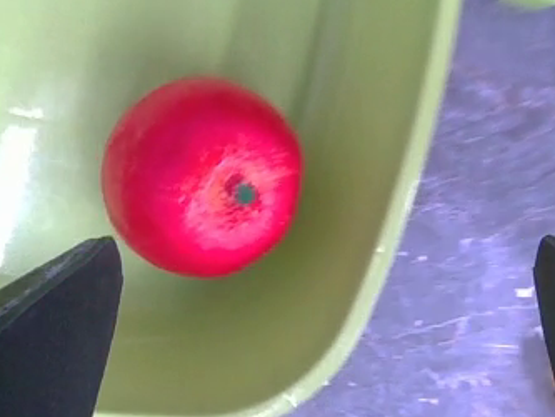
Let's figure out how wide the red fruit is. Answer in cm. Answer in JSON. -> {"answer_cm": 7.2}
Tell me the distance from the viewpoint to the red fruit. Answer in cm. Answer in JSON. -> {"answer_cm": 24.6}
